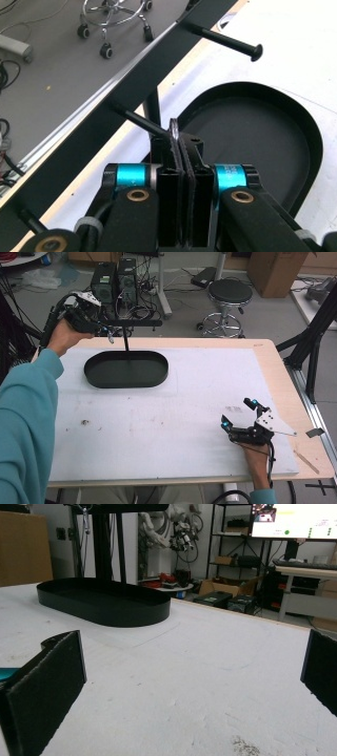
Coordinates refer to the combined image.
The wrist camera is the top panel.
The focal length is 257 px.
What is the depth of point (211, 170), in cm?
8.3
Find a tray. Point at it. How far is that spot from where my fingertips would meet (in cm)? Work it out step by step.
Where the fingertips would meet: pixel (173, 155), depth ≈ 11.2 cm
Tray: pixel (313, 136), depth ≈ 28.0 cm
Ahead = object depth − fingertip depth = 28.0 − 11.2 = 16.8 cm
Right of the fingertips ≈ 17.0 cm
Down from the fingertips ≈ -1.1 cm
Distance = √(ahead² + right² + down²) = √(16.8² + 17.0² + (-1.1)²) = 23.9 cm
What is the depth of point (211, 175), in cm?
8.1
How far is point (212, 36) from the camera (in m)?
0.142
